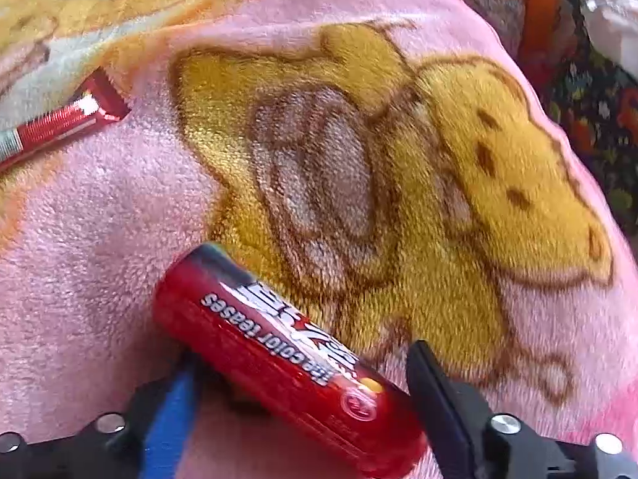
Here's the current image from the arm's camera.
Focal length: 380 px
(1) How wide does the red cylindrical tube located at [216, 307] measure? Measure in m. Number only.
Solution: 0.022
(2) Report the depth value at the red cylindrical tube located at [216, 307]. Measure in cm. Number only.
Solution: 8.3
